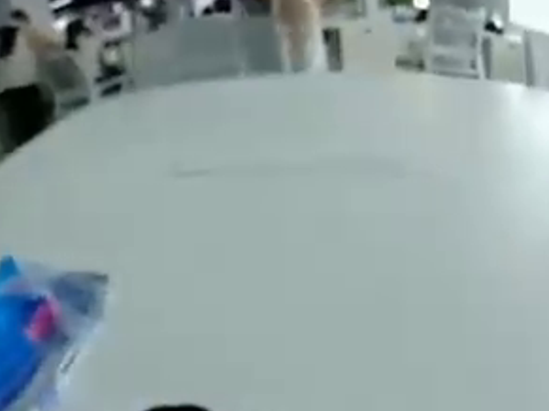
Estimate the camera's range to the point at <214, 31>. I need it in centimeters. 106.7
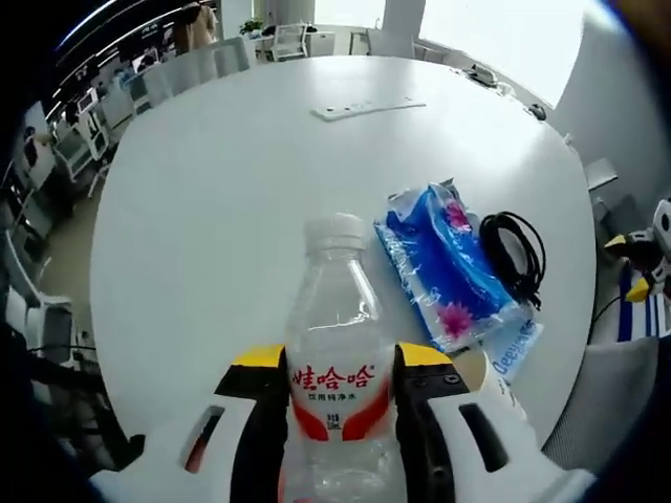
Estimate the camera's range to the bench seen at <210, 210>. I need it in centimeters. 21.7
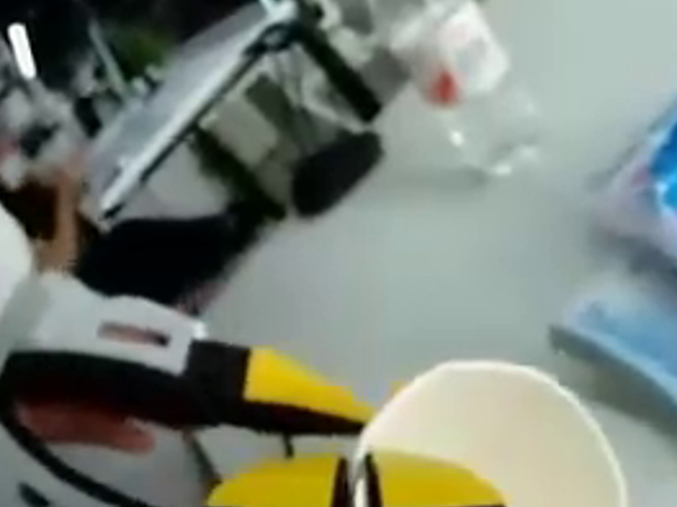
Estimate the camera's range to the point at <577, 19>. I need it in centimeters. 42.6
